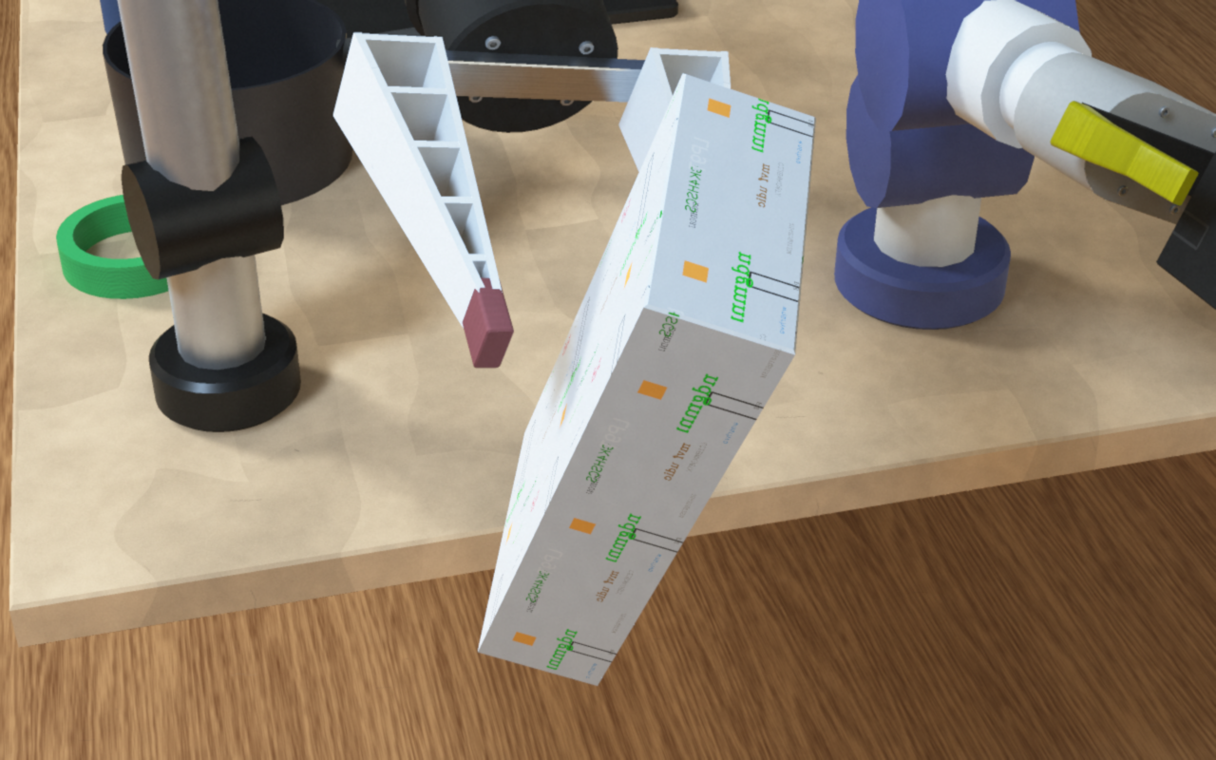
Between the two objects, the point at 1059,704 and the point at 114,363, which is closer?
the point at 114,363

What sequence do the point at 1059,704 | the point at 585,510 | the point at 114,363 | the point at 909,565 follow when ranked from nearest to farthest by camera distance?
the point at 585,510 < the point at 114,363 < the point at 1059,704 < the point at 909,565

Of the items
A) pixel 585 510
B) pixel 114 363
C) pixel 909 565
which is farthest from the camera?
pixel 909 565

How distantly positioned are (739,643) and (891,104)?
3.106 ft

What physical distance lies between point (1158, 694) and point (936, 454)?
82.5cm

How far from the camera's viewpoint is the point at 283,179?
1.253m

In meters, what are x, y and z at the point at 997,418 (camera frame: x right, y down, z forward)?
(0.232, 0.023, 1.065)

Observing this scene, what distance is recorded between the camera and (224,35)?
1350 mm

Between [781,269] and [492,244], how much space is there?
2.525ft

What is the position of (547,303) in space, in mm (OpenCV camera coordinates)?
(-39, -50, 1163)

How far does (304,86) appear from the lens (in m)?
1.226

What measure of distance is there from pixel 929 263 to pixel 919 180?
70 millimetres

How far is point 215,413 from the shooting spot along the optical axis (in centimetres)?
103.6

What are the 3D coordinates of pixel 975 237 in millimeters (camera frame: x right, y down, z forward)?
(235, -91, 1145)

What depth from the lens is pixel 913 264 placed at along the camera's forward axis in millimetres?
1139

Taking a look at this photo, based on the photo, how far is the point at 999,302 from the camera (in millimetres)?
1157

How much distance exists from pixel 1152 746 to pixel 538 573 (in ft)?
4.260

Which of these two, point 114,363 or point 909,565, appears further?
point 909,565

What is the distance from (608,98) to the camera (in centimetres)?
63.2

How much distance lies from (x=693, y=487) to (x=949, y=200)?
658mm

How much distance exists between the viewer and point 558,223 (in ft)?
4.088

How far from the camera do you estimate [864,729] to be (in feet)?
5.572
